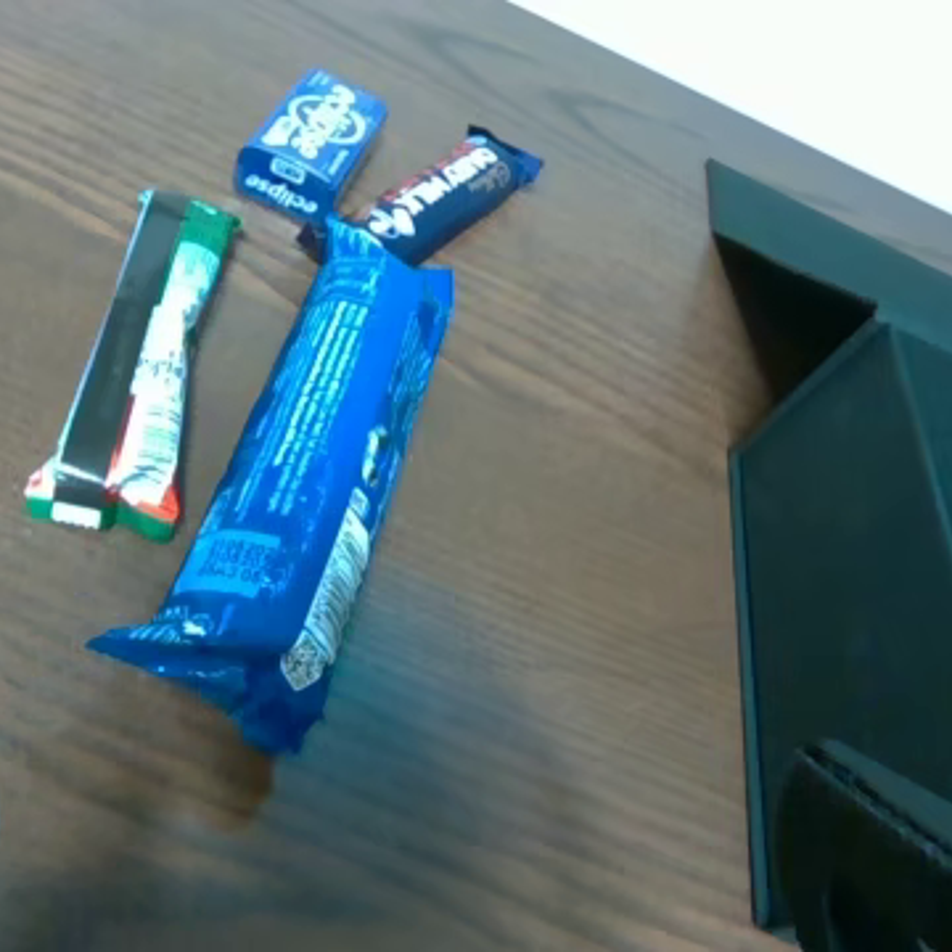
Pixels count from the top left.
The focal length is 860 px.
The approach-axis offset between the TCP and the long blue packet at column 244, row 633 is 8.0 cm.
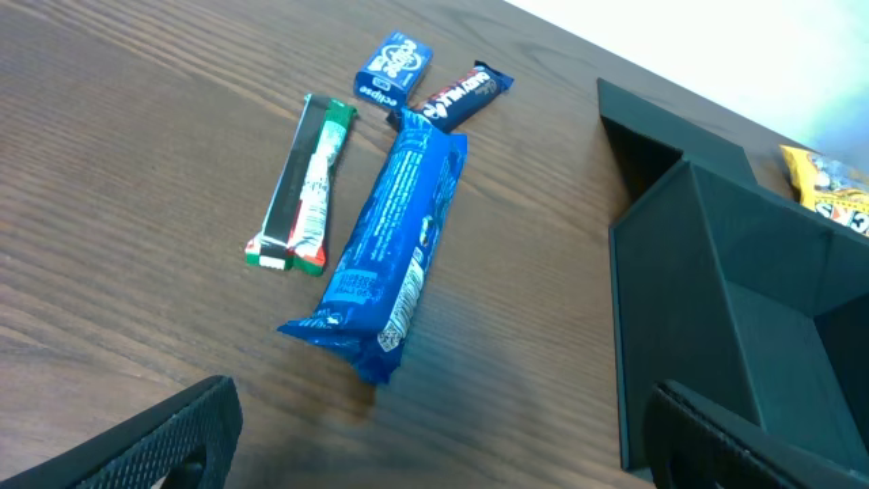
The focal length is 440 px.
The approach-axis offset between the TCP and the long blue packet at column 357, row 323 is 8.0 cm.
